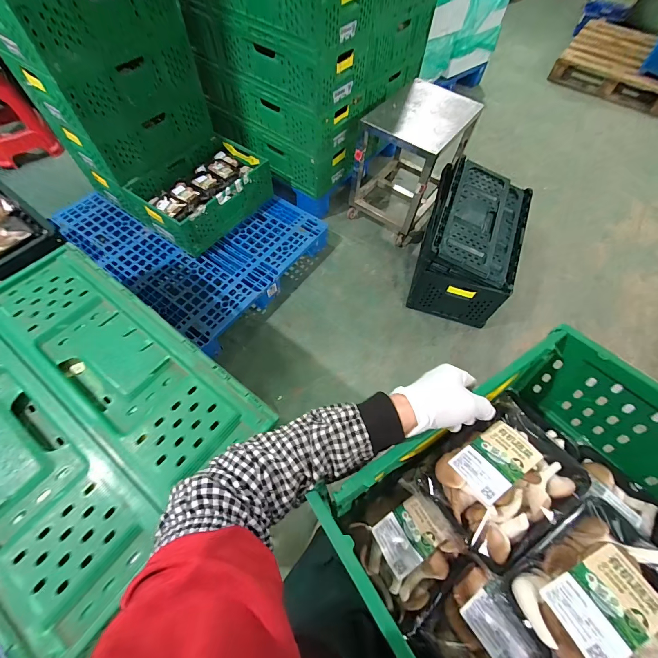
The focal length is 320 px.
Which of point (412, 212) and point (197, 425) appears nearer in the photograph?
point (197, 425)

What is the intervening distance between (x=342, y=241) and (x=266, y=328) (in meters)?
0.71

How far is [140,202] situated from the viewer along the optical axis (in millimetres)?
1497

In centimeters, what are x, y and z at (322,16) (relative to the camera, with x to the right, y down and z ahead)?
(-2.3, -108.7, 109.6)

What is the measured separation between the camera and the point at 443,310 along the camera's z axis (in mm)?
1550

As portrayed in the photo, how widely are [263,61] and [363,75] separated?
0.46 metres

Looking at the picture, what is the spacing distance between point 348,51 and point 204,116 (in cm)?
76.0

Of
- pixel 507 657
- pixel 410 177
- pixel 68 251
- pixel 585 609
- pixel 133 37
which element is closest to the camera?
pixel 585 609

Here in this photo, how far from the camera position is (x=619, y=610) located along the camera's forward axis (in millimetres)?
258

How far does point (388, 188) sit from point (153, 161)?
1266mm

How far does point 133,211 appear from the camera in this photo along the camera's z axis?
62.71 inches

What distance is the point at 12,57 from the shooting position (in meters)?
1.13

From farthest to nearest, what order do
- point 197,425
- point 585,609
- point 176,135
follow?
1. point 176,135
2. point 197,425
3. point 585,609

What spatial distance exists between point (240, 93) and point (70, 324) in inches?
59.69

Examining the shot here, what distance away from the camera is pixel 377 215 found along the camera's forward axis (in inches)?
73.45

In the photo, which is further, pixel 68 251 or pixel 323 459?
pixel 68 251

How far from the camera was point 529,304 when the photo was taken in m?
1.71

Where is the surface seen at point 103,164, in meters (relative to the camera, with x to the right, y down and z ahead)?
(-0.989, -0.721, 1.381)

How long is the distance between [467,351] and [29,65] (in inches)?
80.96

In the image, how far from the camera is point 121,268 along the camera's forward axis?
1.50 m

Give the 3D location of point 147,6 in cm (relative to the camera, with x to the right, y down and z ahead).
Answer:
(-65.9, -117.2, 114.6)

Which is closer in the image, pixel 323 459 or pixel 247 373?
pixel 323 459

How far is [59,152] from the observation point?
202.7 cm
